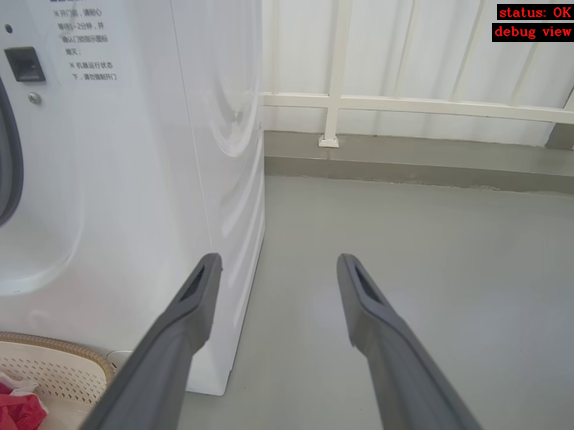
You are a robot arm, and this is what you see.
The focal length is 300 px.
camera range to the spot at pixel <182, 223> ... 25 centimetres
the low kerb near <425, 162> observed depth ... 108 centimetres
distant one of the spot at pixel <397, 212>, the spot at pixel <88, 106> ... The spot at pixel <397, 212>
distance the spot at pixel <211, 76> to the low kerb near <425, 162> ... 97 centimetres
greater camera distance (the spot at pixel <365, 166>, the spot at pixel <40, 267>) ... The spot at pixel <365, 166>
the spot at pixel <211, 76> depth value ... 29 centimetres
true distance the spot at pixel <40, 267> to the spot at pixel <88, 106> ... 23 centimetres
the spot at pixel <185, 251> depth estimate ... 26 centimetres
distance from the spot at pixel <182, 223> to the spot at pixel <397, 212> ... 82 centimetres
